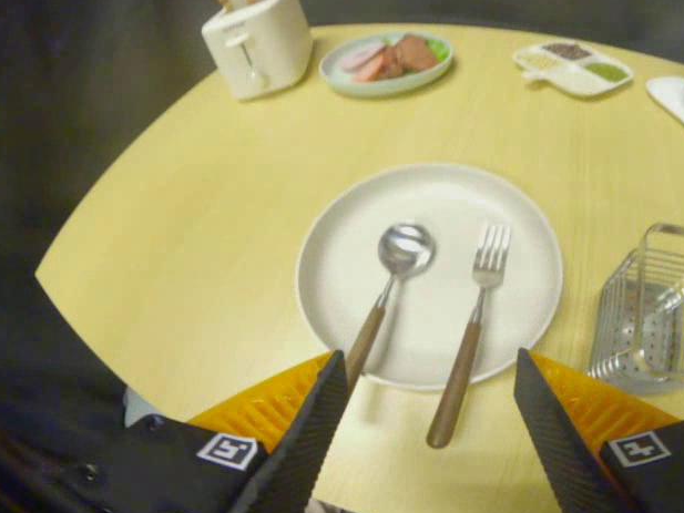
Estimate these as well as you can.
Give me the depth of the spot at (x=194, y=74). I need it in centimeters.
approximately 96 centimeters

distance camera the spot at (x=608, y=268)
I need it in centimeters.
approximately 23 centimeters

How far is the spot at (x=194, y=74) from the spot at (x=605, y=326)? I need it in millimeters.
approximately 1236 millimeters

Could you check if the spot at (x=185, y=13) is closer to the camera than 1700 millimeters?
yes

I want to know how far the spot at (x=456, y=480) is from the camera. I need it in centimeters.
approximately 18 centimeters

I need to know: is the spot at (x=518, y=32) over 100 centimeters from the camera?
no

